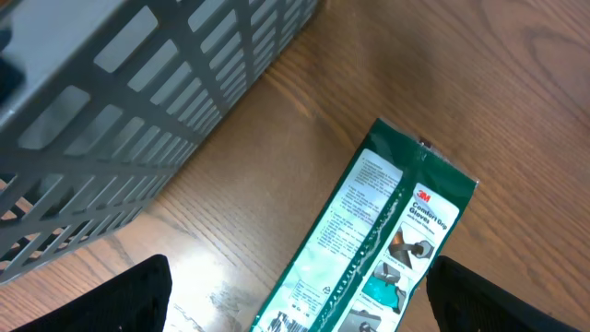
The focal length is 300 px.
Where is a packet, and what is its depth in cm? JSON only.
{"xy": [392, 211], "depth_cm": 32.8}
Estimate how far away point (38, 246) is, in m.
0.17
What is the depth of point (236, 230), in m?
0.33
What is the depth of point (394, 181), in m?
0.34
